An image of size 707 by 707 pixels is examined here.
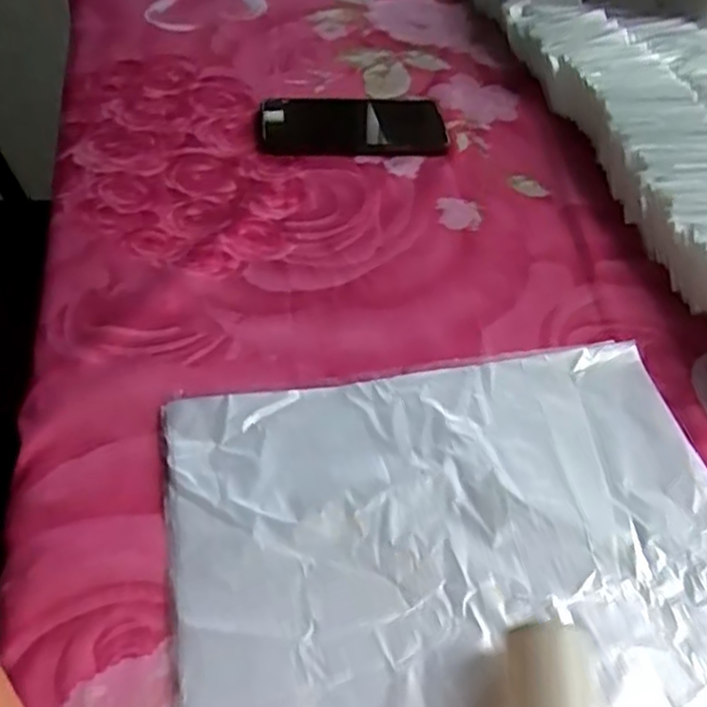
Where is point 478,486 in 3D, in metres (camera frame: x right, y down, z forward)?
(0.070, 0.074, 0.400)

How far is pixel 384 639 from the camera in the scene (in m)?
0.347

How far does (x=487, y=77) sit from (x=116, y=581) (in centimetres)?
55.9

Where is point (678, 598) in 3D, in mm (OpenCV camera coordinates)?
(168, 126, 369)

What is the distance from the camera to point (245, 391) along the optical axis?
1.430 ft

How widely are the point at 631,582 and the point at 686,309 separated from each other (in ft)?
0.744

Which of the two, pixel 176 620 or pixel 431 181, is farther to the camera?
pixel 431 181

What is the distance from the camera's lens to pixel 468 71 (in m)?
0.682

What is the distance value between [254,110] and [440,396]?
0.333m

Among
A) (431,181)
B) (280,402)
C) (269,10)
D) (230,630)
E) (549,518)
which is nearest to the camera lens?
(230,630)

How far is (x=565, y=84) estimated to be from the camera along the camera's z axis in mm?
635

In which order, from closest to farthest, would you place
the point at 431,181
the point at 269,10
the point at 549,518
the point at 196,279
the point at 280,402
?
the point at 549,518, the point at 280,402, the point at 196,279, the point at 431,181, the point at 269,10

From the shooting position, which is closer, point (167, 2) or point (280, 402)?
point (280, 402)

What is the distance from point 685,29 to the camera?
0.675 m

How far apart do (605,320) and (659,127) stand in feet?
0.598

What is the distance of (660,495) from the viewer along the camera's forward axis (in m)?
0.403

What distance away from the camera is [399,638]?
1.139 ft

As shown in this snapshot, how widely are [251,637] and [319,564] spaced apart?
49mm

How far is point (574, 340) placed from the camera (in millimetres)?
492

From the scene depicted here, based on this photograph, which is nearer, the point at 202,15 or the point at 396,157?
the point at 396,157

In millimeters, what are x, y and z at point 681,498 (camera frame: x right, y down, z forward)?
(185, 81, 402)

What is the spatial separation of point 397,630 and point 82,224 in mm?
373

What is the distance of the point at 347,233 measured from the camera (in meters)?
0.536
